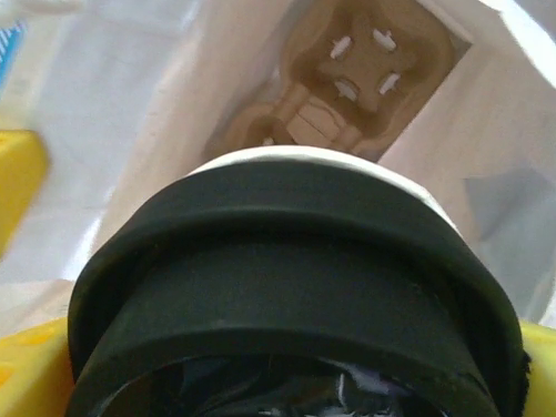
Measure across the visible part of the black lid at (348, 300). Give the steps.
Physical size ≈ 7.2 cm
Edges: (72, 301), (507, 300)
Size in the image = √((507 − 72)² + (301 − 300)²) = 435 px
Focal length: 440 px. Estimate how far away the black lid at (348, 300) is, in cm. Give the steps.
Depth = focal length × physical size / size in the image = 440 × 7.2 / 435 = 7.3 cm
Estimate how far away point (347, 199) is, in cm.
7.2
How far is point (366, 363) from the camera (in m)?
0.05
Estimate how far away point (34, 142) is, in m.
0.14
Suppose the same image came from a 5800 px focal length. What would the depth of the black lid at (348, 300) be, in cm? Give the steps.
Depth = focal length × physical size / size in the image = 5800 × 7.2 / 435 = 96.0 cm
